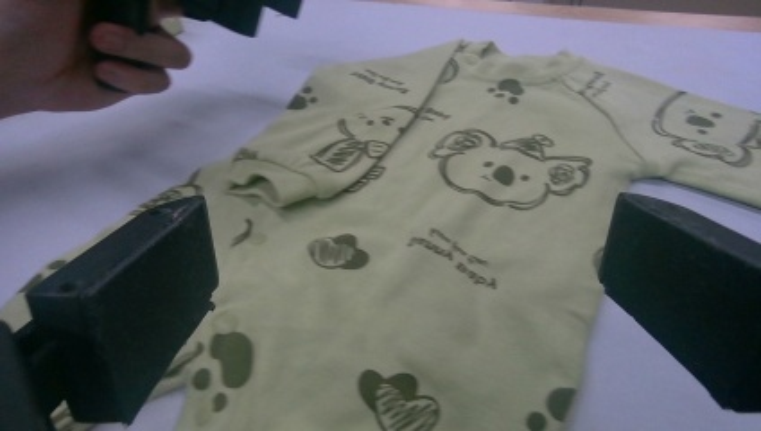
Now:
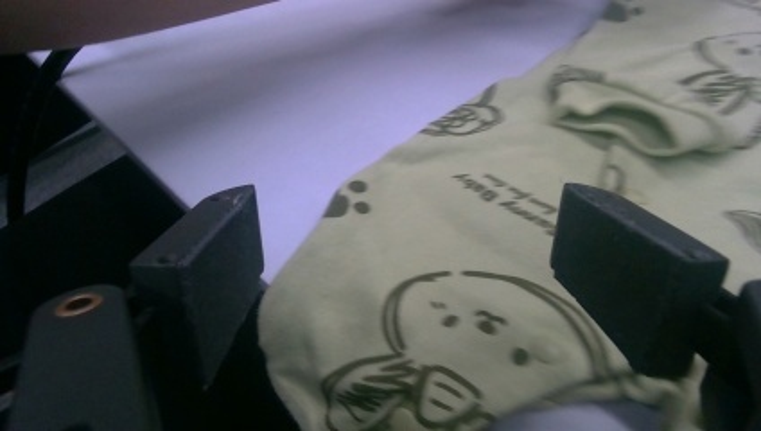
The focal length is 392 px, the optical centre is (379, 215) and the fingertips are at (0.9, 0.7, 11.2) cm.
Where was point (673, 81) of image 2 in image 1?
[312, 150]
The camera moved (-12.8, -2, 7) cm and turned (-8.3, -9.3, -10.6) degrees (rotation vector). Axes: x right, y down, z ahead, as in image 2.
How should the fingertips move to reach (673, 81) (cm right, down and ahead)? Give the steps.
In image 1: (312, 150)
Lens distortion: small
With the camera's turn undone = (312, 150) rotated by (8.3, 9.3, 10.6) degrees = (393, 85)
Shift in x = 393 - 673 = -280 px
Pixels from centre = 393 - 379 = 14 px
Depth = (focal length * move right - pixels from centre * move ahead) / shift = (392 * (-12.8) - 14 * 7) / (-280) = (-5017.6 - 98) / (-280) = -5115.6 / (-280) = 18.3 cm
Right of the camera ≈ 13.9 cm
Down from the camera ≈ -6.3 cm
Offset = (right, down, depth) - fingertips = (13.9, -6.3, 18.3) - (0.9, 0.7, 11.2) = (13.0, -7.0, 7.1) cm
Would the fingertips close on that exact spot? no
